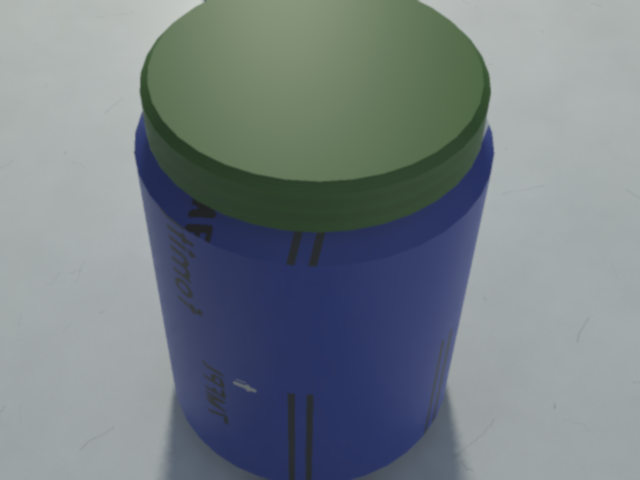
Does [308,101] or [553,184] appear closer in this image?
[308,101]

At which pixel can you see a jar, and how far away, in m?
[312, 223], 0.191 m

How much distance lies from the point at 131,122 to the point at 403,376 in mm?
199

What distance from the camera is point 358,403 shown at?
0.781 ft

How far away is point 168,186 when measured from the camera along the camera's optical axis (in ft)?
0.68

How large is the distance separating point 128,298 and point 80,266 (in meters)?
0.02

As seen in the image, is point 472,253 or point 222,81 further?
point 472,253

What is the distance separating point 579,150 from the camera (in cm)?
37.9

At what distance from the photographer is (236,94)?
8.01 inches

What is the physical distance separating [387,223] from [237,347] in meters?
0.05

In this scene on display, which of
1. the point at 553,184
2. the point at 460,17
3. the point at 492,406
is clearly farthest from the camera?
the point at 460,17

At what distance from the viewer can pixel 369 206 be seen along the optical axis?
19.0 centimetres

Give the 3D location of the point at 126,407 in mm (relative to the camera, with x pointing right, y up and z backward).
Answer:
(-62, -54, -290)

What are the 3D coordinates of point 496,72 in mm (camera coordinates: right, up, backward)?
(81, 77, -415)

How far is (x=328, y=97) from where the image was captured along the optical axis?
20.3 centimetres

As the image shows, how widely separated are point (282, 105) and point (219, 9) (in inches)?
1.63

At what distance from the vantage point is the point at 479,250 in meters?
0.34

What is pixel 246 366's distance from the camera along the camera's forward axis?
0.23 metres
